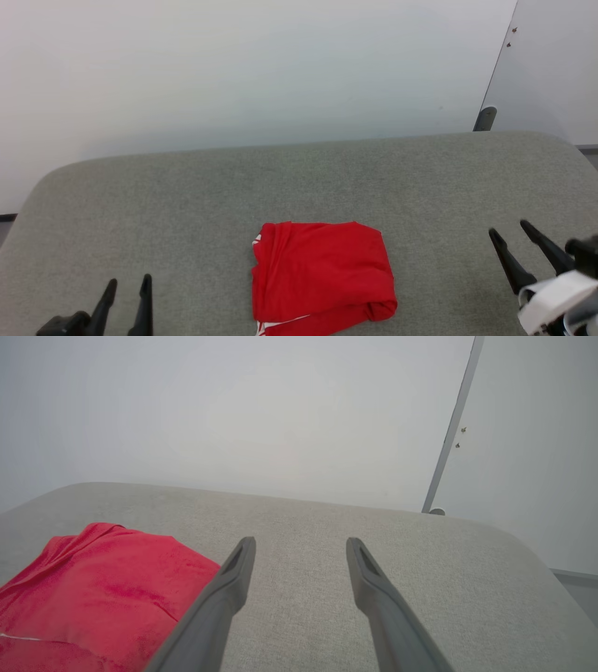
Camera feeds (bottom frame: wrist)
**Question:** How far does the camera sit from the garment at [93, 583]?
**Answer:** 22 centimeters

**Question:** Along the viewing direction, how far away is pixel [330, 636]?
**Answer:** 23 centimeters

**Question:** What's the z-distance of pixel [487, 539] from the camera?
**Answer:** 38 centimeters

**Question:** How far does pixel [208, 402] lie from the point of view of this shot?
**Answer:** 60 centimeters

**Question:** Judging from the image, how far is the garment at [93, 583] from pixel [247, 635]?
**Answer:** 16 centimeters

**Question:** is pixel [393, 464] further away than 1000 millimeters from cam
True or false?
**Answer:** false

